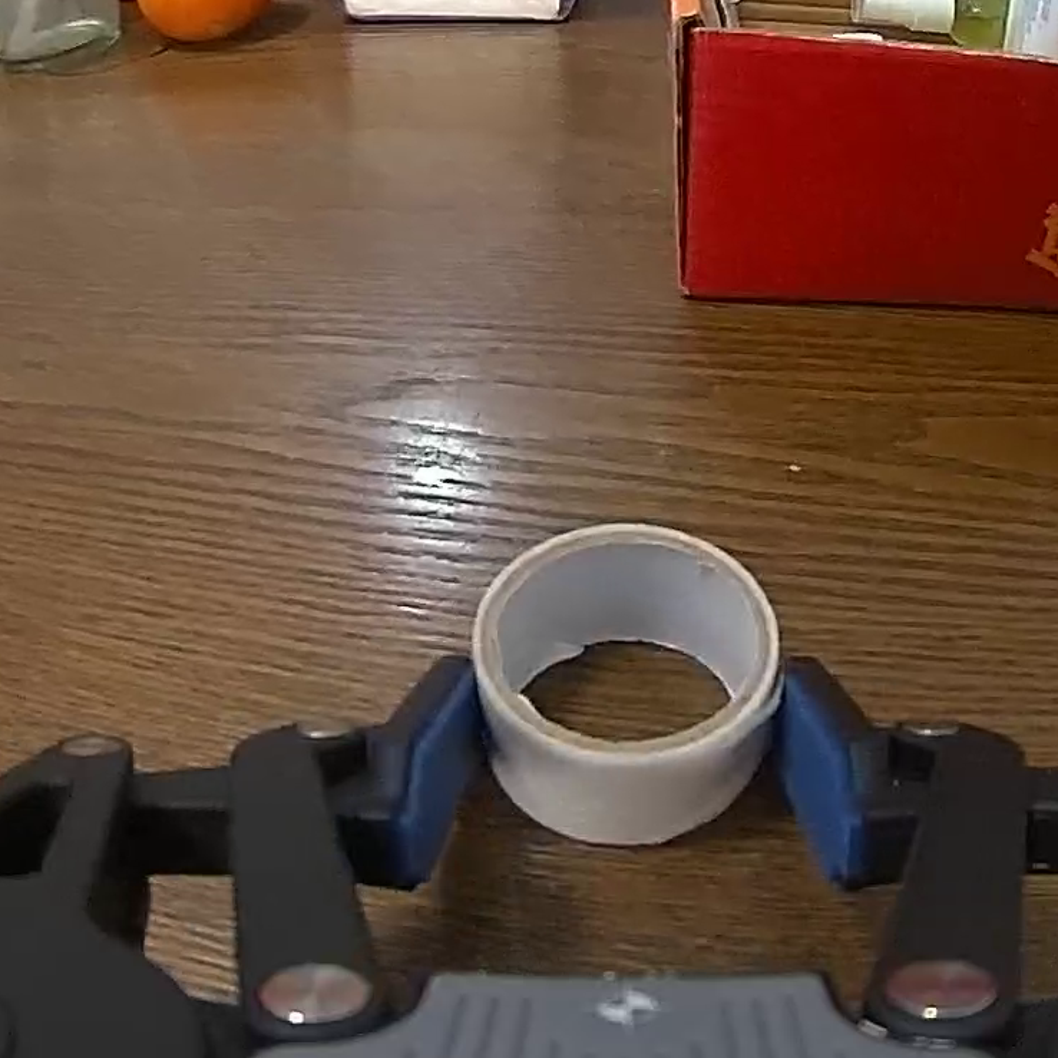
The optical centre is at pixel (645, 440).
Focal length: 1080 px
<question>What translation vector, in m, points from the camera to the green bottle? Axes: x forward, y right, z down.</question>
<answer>(0.408, 0.128, -0.170)</answer>
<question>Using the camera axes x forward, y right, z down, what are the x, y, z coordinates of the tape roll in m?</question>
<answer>(0.167, -0.002, 0.026)</answer>
